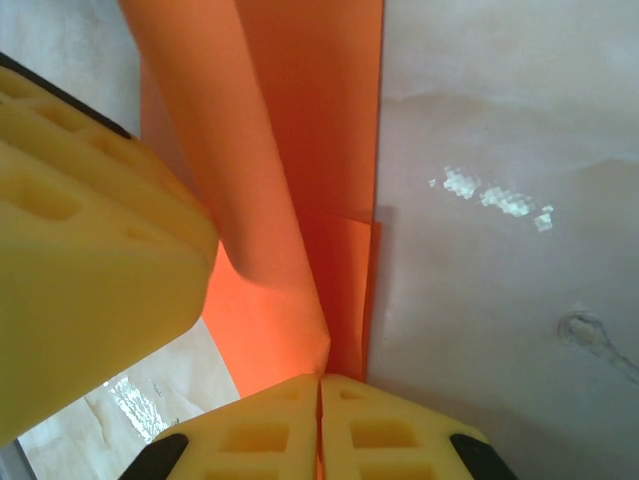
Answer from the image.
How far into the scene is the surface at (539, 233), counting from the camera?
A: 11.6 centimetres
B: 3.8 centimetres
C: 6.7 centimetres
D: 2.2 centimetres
C
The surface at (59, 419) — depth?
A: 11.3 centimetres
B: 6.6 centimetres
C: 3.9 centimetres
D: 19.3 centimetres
D
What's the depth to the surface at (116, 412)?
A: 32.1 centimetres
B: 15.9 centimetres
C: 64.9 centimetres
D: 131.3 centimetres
B
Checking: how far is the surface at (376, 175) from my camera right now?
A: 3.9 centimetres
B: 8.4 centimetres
B
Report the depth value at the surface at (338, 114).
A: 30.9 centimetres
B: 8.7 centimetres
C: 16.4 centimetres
B
